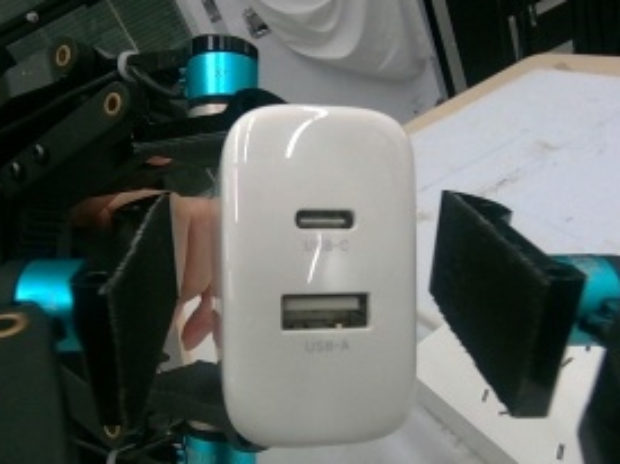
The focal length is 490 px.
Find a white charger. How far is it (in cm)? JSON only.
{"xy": [315, 304], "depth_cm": 7.5}
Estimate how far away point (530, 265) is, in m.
0.074
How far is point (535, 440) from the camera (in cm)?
21.4
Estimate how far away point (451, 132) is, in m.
0.563
